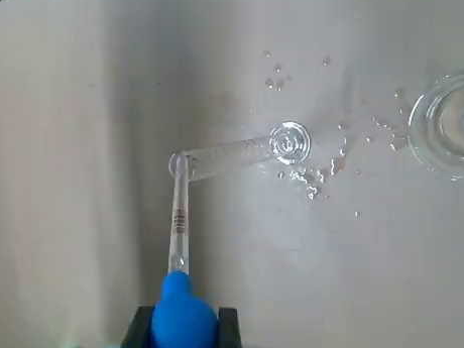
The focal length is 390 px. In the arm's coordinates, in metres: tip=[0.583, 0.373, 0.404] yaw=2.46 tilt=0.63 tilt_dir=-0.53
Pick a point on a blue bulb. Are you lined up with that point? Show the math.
Blue bulb: pixel (183, 332)
Going straight down, the gripper lands at: (398, 177)
Offset right in the image ≈ 0.013 m (measured in the arm's xy plane; from this camera angle, the point appears left of the landing spot)
Offset up in the image ≈ 0.012 m (measured in the arm's xy plane; from this camera angle, the point appears below the landing spot)
Image right, in the arm's axes = (cos(yaw), sin(yaw)) = (cos(2.46), sin(2.46)) = (-0.777, 0.630)
Image up, in the arm's axes = (-sin(yaw), cos(yaw)) = (-0.630, -0.777)
Move = offset right × image right + offset up × image up = 0.013 × (-0.777, 0.630) + 0.012 × (-0.630, -0.777) = (-0.018, -0.001) m
Target = tip + move = (0.583, 0.373) + (-0.018, -0.001) = (0.565, 0.372) m
Length of the move = √((-0.018)² + (-0.001)²) = 0.018 m
Lined up (within 0.02 m)? 0.018 < 0.02, so yes
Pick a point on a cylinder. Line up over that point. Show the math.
Cylinder: pixel (230, 152)
Going straight down, the gripper lands at: (398, 177)
Offset right in the image ≈ -0.135 m
Offset up in the image ≈ 0.040 m
Image right, in the arm's axes = (cos(yaw), sin(yaw)) = (cos(2.46), sin(2.46)) = (-0.777, 0.630)
Image up, in the arm's axes = (-sin(yaw), cos(yaw)) = (-0.630, -0.777)
Move = offset right × image right + offset up × image up = -0.135 × (-0.777, 0.630) + 0.040 × (-0.630, -0.777) = (0.080, -0.116) m
Target = tip + move = (0.583, 0.373) + (0.080, -0.116) = (0.663, 0.257) m
Length of the move = √(0.080² + (-0.116)²) = 0.141 m
Lined up already (within 0.02 m)? 0.141 ≥ 0.02, so no
